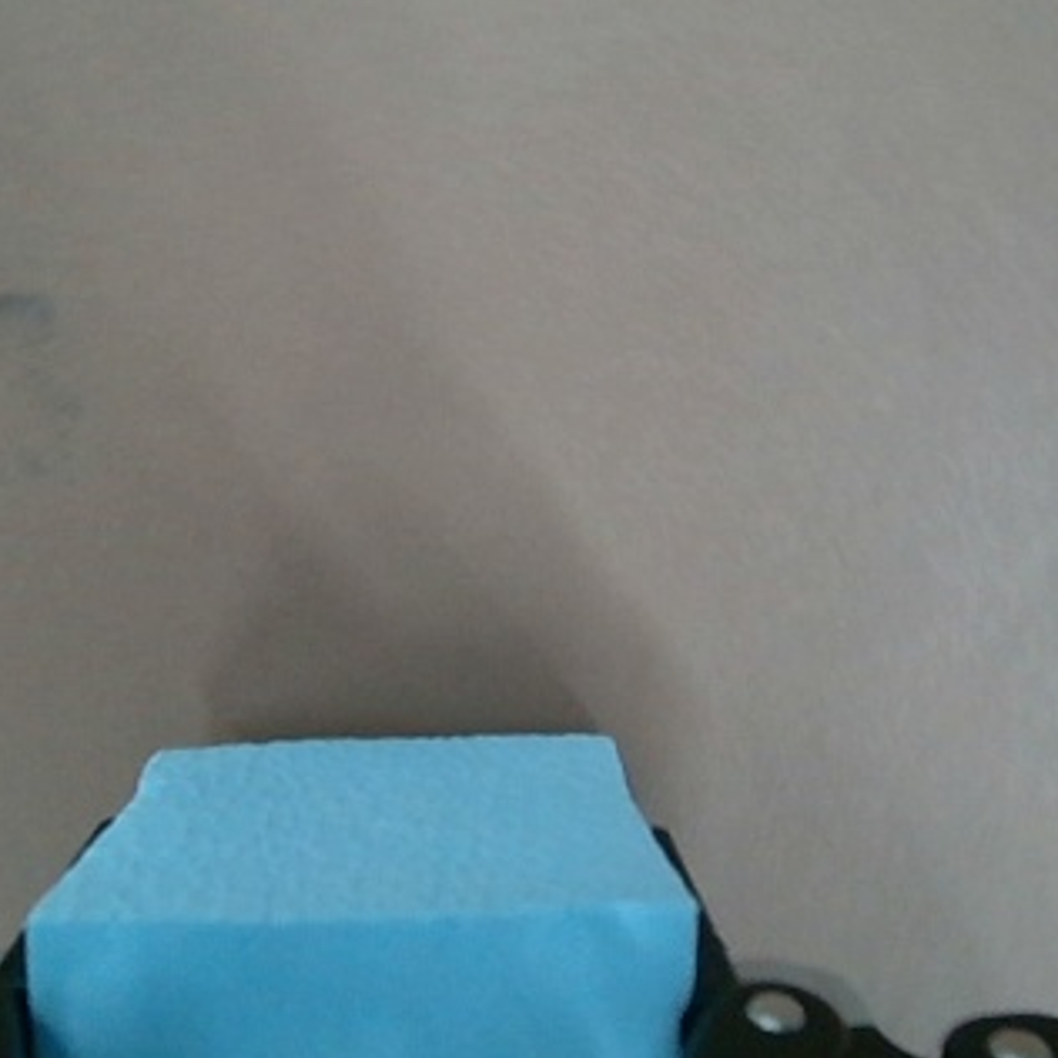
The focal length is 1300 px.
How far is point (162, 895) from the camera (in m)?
0.118
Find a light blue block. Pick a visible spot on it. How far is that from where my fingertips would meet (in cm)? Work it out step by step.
Where the fingertips would meet: at (384, 933), depth ≈ 16.4 cm
Light blue block: at (363, 982), depth ≈ 11.4 cm
Forward = object depth - fingertip depth = 11.4 - 16.4 = -5.0 cm
Right of the fingertips ≈ 0.1 cm
Down from the fingertips ≈ -1.5 cm
Distance = sqrt(forward^2 + right^2 + down^2) = sqrt((-5.0)^2 + 0.1^2 + (-1.5)^2) = 5.2 cm
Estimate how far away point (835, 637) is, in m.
0.168
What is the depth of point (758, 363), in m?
0.165
